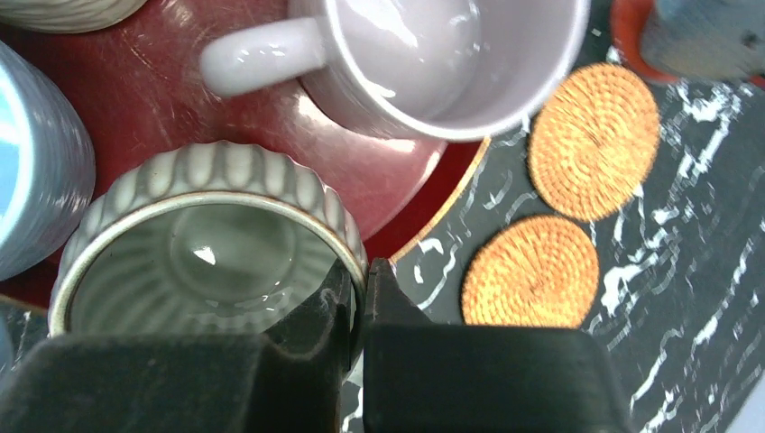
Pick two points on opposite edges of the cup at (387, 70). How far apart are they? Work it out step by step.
True size ≈ 12.5 cm
Opposite edges: (200, 70), (568, 70)
Apparent size = 568 - 200 = 368 px
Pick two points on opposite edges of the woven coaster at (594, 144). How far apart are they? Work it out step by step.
True size ≈ 9.7 cm
Opposite edges: (548, 203), (641, 80)
Apparent size = √((641 - 548)² + (203 - 80)²) = 154 px
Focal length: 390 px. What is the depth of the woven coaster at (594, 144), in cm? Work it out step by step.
Distance = focal length × true size / apparent size = 390 × 9.7 / 154 = 24.6 cm
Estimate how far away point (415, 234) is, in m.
0.210
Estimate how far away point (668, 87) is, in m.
0.259
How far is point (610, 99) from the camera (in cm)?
24.4
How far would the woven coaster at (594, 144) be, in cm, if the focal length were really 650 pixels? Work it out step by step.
Distance = focal length × true size / apparent size = 650 × 9.7 / 154 = 40.9 cm
